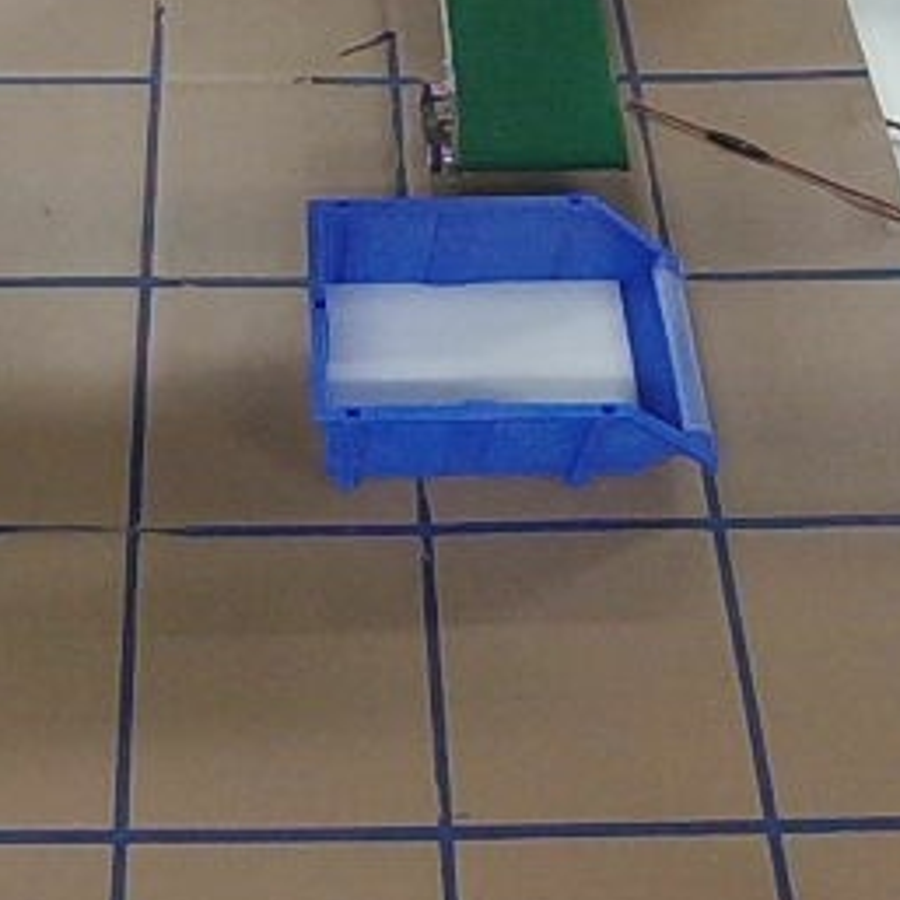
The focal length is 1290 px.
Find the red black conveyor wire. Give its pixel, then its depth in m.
(726, 141), 1.253 m
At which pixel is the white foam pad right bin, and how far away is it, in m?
(383, 341), 1.113 m
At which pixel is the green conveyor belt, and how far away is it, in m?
(530, 71), 1.211 m
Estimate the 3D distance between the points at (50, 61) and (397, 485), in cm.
57.0
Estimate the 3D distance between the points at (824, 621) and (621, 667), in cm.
16.8
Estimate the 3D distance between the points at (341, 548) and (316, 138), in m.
0.420
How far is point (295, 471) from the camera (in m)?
1.088
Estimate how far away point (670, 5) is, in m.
1.343
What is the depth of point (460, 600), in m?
1.029
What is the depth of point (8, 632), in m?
1.022
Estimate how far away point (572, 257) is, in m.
1.115
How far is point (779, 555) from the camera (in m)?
1.047
